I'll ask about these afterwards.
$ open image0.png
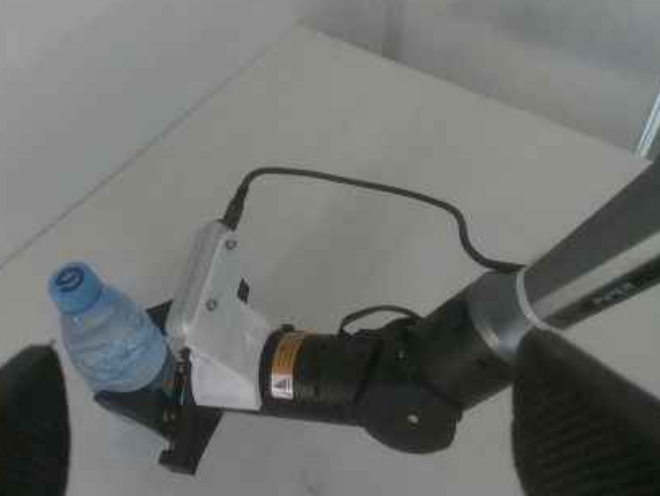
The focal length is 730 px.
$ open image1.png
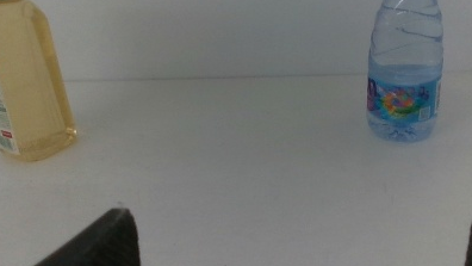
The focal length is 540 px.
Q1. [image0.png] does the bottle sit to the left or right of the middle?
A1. Left.

